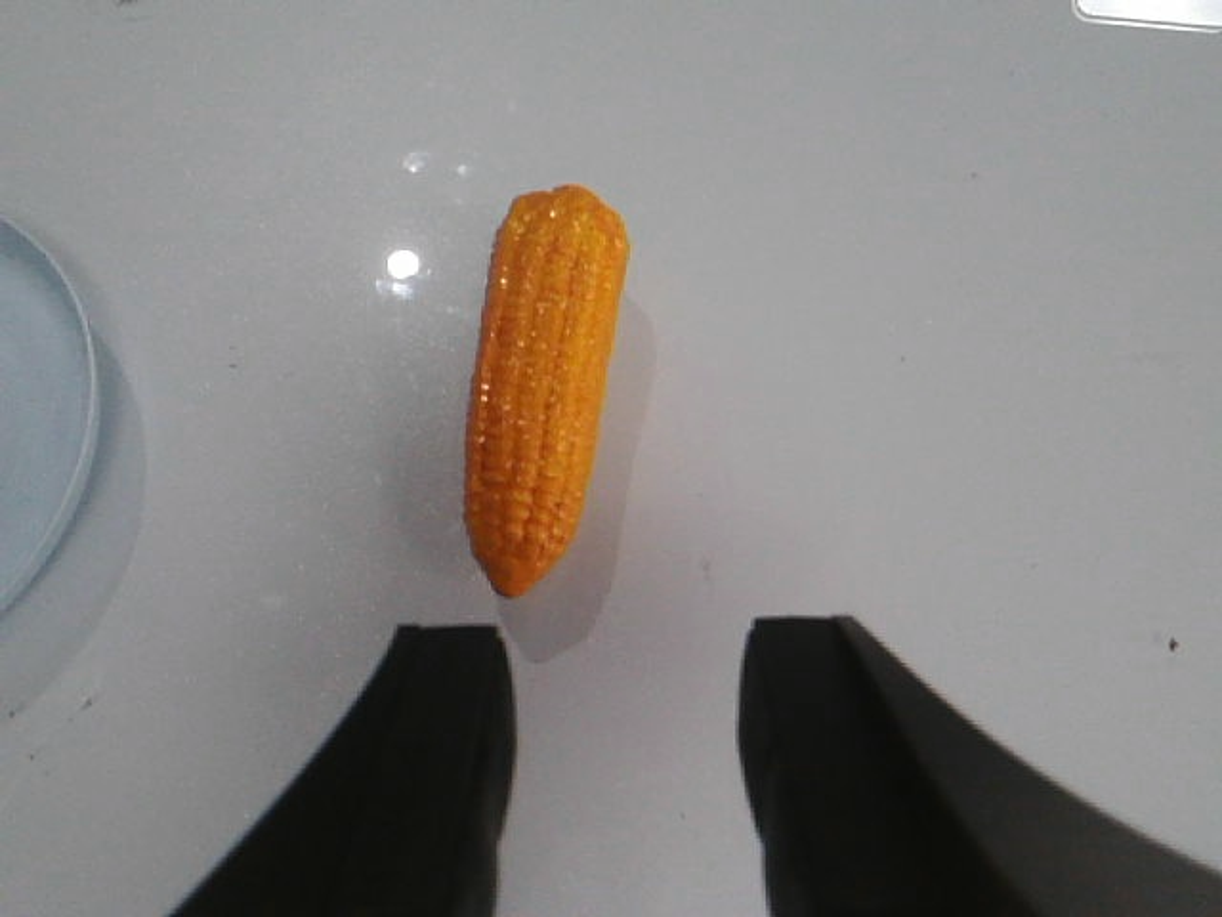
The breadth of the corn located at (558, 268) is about 0.041 m.
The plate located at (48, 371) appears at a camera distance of 0.337 m.
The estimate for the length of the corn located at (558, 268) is 0.138 m.
